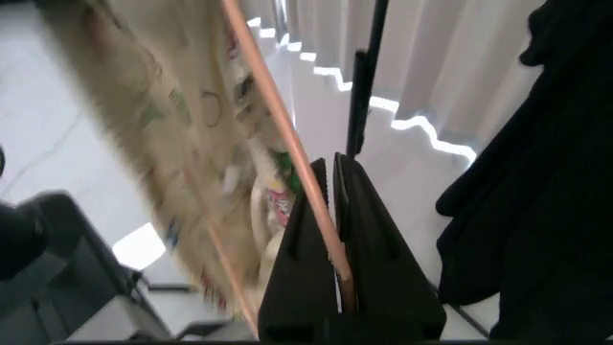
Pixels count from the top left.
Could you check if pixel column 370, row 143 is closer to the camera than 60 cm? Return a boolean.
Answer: False
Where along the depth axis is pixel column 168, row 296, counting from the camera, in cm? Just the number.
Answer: 100.2
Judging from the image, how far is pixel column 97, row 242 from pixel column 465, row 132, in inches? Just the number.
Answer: 50.7
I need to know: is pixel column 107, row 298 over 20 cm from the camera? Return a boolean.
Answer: True
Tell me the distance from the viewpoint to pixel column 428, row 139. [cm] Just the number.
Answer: 136.5
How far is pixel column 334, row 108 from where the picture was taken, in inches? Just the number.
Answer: 58.9
